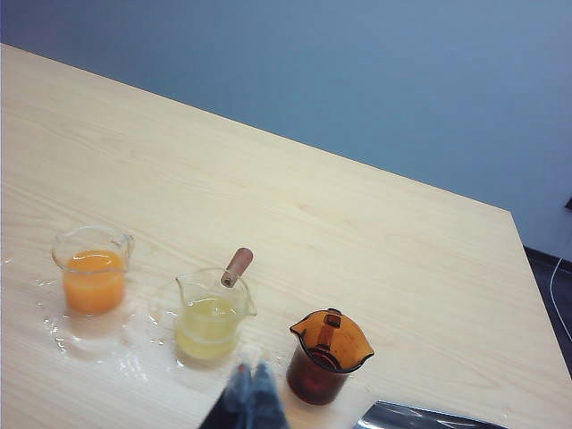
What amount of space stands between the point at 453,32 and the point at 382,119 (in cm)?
41.1

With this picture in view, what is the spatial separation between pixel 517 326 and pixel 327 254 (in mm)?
245

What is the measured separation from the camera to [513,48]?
59.57 inches

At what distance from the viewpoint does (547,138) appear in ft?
5.540

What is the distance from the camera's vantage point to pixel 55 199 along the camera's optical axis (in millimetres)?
473

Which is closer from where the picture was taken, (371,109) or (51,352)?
(51,352)

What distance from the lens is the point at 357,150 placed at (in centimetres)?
185.0

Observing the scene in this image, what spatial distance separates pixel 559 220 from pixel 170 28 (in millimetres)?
1933

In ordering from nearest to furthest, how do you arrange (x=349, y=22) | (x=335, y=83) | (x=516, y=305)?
(x=516, y=305), (x=349, y=22), (x=335, y=83)

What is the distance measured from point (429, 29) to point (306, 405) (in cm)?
152.8

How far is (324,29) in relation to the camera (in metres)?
1.574

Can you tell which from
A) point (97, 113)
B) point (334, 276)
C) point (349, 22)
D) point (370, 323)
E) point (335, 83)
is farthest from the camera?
point (335, 83)

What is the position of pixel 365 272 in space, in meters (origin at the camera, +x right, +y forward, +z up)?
(0.092, 0.505, -0.073)

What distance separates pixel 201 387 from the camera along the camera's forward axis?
1.124ft

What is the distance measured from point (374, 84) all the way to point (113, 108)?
1.233 meters

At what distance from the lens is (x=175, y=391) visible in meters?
0.335

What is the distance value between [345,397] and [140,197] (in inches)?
13.14

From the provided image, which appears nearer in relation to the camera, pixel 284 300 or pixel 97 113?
pixel 284 300

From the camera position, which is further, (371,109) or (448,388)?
(371,109)

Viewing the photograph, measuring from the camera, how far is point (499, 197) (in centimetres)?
188.1

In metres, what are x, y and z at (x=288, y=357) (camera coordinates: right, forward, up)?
(-0.003, 0.386, -0.136)

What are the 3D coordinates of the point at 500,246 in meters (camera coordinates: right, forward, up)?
(0.322, 0.628, -0.051)

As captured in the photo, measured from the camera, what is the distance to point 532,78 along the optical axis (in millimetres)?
1564
